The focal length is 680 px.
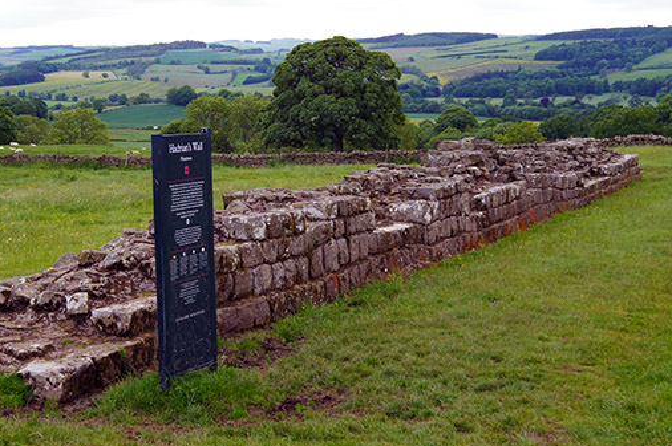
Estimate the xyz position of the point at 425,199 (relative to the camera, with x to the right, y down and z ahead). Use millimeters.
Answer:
(1925, -504, 14750)

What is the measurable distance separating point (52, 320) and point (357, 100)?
3567 centimetres

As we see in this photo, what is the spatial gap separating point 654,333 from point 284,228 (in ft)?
18.0

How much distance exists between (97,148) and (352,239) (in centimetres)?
2776

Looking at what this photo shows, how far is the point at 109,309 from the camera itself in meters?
7.96

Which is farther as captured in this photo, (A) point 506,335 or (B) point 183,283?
(A) point 506,335

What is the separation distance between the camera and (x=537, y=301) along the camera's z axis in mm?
11368

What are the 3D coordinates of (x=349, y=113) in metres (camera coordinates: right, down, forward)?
(0.82, -6.67, 41.30)

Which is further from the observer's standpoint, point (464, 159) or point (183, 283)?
point (464, 159)

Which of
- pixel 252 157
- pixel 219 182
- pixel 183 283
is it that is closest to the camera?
pixel 183 283

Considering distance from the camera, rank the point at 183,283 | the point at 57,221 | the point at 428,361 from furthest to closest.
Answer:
1. the point at 57,221
2. the point at 428,361
3. the point at 183,283

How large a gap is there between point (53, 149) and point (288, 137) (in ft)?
45.7

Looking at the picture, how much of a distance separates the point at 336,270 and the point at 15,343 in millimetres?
5406

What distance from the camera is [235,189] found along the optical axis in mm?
21797

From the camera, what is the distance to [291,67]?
43638 mm

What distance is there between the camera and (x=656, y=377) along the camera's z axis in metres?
8.19

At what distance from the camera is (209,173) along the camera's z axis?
7.42 metres

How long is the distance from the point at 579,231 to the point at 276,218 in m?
10.5

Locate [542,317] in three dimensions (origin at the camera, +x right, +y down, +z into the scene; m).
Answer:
(3.15, 1.45, 10.55)

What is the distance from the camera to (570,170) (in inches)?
944

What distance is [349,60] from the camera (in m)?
43.5

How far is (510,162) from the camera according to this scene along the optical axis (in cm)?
2124

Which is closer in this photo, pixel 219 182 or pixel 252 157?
pixel 219 182
